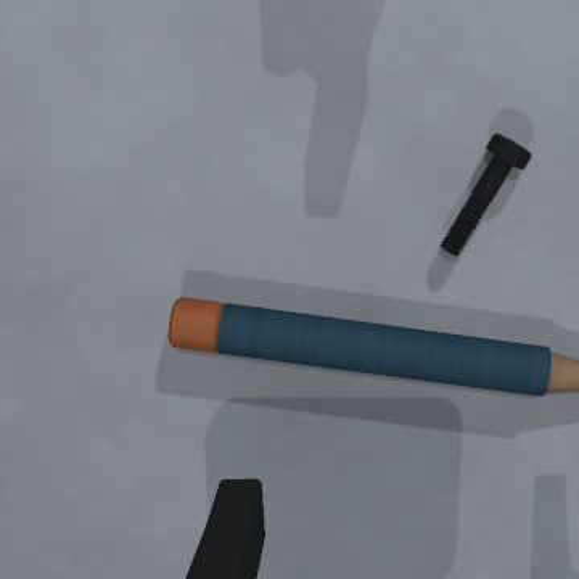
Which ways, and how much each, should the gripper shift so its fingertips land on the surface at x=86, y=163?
The surface at x=86, y=163 is 88 mm left, 56 mm up and 75 mm forward.

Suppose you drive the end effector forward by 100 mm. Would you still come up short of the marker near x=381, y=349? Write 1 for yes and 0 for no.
0

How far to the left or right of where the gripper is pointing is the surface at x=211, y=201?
It comes to 55 mm left.

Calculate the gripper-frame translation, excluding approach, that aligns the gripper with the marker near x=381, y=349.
Just 10 mm left and 9 mm up.

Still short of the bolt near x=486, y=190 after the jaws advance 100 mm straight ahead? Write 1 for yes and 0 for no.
0

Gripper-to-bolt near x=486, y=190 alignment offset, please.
17 mm right and 51 mm up to line up with the bolt near x=486, y=190.

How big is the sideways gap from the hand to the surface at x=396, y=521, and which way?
6 mm left, more or less.

